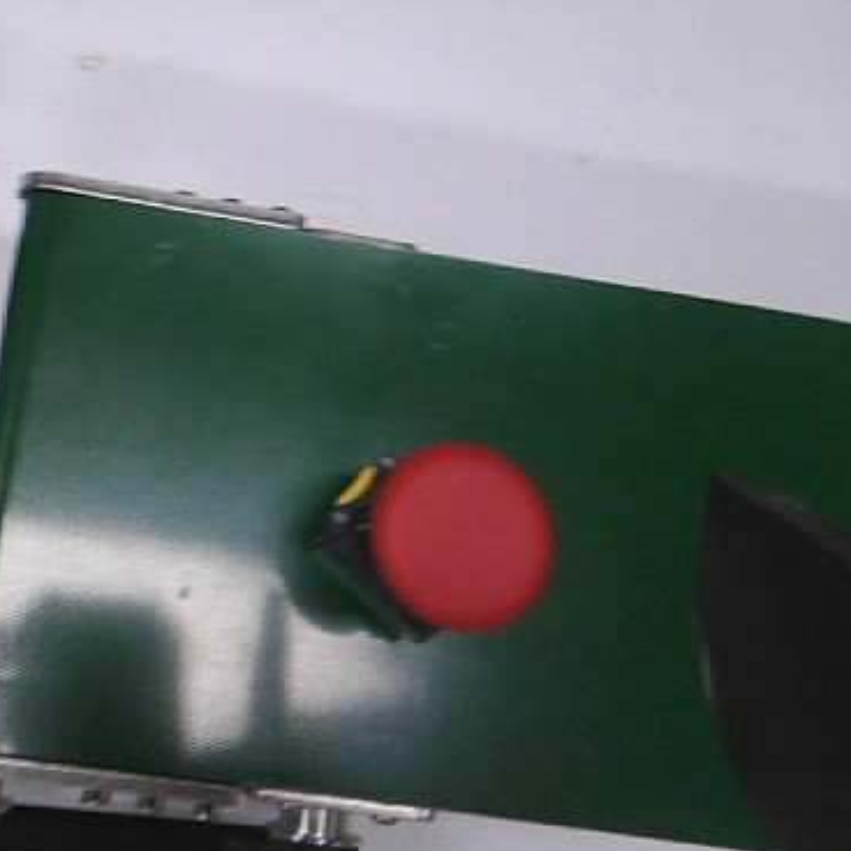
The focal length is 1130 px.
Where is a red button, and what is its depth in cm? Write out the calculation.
Position in the image: (465, 526)
Opposite edges: (463, 445), (463, 627)
Span in the image = 627 - 445 = 182 px
Actual span ≈ 3.5 cm
Depth = focal length * actual span / span in the image = 1130 * 3.5 / 182 = 21.7 cm
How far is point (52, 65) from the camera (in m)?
0.398
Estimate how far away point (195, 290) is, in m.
0.313
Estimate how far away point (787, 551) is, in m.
0.090
